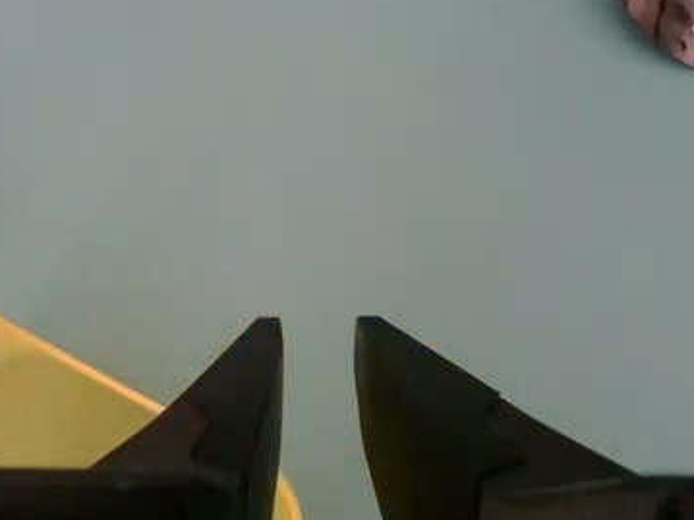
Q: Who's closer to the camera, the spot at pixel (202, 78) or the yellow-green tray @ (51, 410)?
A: yellow-green tray @ (51, 410)
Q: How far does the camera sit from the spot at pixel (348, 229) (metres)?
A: 0.224
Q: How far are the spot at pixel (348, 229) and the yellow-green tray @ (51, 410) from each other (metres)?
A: 0.119
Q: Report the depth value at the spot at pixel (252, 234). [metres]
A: 0.221
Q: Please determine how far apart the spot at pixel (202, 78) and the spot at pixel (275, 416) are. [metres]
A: 0.187
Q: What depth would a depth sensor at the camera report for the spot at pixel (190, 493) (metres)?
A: 0.034
